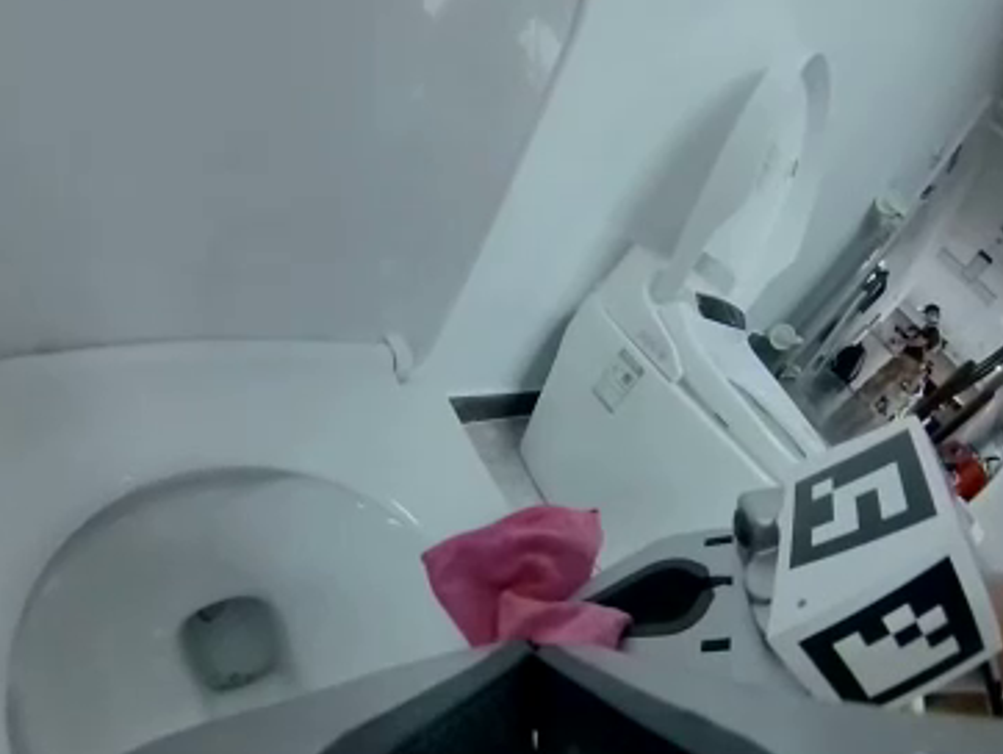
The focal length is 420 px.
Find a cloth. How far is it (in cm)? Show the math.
Position in the image: (513, 572)
Edges: (446, 613), (595, 570)
Size in pixels = sqrt((595 - 446)^2 + (613 - 570)^2) = 155 px
Actual size ≈ 9.2 cm
Distance from the camera = focal length * actual size / size in pixels = 420 * 9.2 / 155 = 24.9 cm
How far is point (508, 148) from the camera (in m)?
0.242
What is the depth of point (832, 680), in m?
0.106
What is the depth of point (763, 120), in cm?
51.4
